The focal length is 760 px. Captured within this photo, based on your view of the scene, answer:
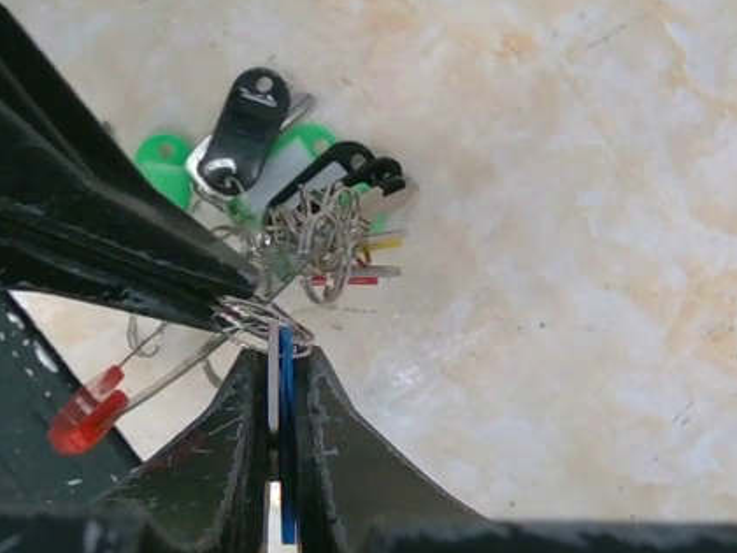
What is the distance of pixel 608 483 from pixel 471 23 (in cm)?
18.5

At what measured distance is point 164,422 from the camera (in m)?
0.294

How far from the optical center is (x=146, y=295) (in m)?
0.129

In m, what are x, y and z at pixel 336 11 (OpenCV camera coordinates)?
(-0.013, -0.098, 0.276)

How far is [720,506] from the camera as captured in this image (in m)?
0.313

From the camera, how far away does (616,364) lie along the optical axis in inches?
11.89

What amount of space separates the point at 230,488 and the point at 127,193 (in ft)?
0.225

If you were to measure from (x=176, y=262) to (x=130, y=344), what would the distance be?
0.171 meters

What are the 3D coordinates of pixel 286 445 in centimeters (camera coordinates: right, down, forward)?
(-1.1, 2.3, 10.3)

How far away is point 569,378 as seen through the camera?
30.1cm

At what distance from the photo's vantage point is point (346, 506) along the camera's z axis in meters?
0.074

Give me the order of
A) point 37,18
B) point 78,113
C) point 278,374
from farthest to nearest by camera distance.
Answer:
point 37,18 > point 78,113 > point 278,374

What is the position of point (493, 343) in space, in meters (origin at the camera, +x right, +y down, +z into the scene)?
(0.047, 0.025, 0.298)

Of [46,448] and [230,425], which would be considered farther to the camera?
[46,448]

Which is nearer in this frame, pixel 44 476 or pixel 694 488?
pixel 44 476

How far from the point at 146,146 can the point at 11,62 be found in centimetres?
13.8

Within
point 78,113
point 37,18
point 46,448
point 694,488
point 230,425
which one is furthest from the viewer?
point 694,488

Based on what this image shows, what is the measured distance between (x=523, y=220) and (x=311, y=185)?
0.081 meters

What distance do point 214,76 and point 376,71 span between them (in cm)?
6.0

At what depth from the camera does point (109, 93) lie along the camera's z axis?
0.900 feet

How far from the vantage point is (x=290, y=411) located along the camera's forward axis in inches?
4.24

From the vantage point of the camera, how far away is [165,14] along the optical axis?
0.272 m
